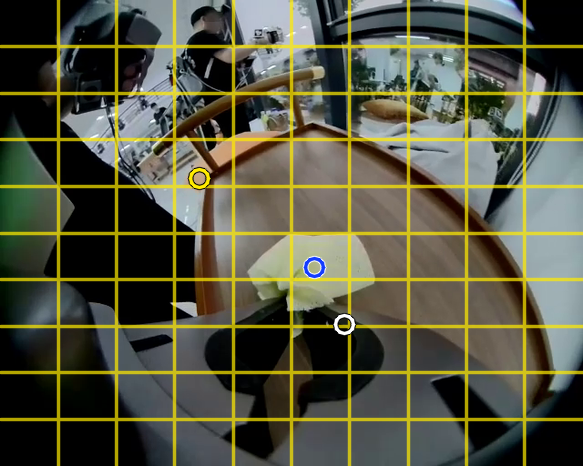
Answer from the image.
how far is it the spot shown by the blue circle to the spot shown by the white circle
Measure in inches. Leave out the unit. 1.5
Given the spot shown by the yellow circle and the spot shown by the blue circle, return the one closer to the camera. spot shown by the blue circle
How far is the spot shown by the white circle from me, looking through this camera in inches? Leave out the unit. 2.0
